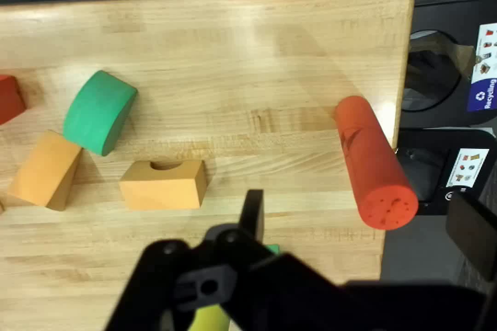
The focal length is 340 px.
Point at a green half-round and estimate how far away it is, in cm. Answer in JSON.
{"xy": [95, 112], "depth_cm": 29.6}
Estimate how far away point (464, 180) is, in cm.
97.9
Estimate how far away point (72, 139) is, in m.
0.31
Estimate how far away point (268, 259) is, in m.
0.10
